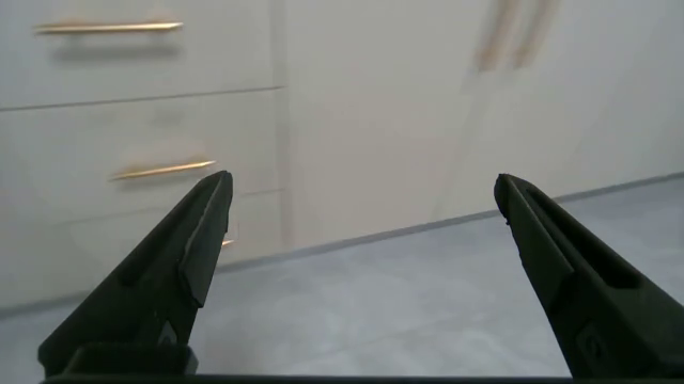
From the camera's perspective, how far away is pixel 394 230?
3.387ft

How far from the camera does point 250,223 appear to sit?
79.3cm

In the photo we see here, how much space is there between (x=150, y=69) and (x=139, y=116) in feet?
0.264

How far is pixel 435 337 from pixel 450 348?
41mm

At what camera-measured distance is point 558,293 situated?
3.61 inches

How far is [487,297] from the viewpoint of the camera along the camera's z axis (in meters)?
0.946

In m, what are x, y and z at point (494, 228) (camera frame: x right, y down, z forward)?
(0.477, 0.112, 1.088)

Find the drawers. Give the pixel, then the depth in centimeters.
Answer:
(139, 127), 54.3 centimeters

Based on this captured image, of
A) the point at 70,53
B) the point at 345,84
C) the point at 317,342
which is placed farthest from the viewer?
the point at 317,342

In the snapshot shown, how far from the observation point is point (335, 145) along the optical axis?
2.331ft

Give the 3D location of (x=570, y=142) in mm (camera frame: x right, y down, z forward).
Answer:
(662, -146, 1005)

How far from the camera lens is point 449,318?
0.898 m

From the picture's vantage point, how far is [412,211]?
3.241 feet

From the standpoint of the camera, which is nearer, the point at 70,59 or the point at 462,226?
the point at 70,59

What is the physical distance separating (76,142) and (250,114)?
0.859 feet

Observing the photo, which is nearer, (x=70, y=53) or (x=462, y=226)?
(x=70, y=53)

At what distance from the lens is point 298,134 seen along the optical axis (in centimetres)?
66.2

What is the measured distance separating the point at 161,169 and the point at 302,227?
14.52 inches
